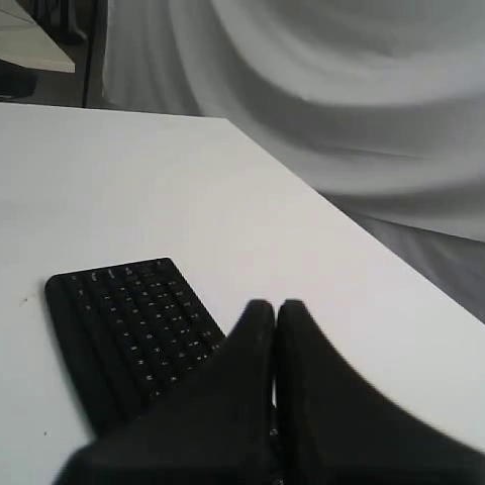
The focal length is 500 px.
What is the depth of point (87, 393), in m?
0.419
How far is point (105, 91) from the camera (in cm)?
248.0
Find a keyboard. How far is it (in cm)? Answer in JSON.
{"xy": [133, 328], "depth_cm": 48.8}
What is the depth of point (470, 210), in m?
1.225
